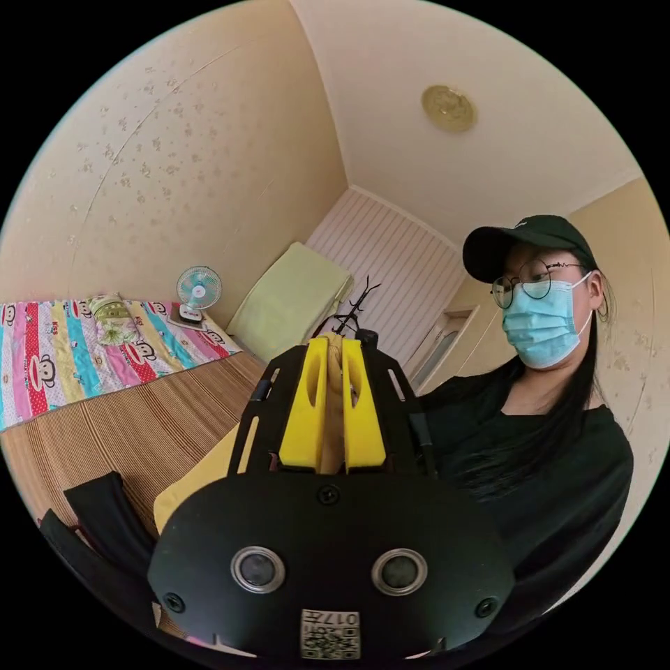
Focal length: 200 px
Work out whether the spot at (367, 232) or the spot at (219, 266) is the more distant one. spot at (367, 232)
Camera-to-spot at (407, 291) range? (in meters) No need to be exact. 2.7
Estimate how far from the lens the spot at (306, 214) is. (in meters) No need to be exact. 2.4
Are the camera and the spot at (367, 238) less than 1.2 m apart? no
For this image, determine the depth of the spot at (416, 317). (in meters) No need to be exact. 2.7
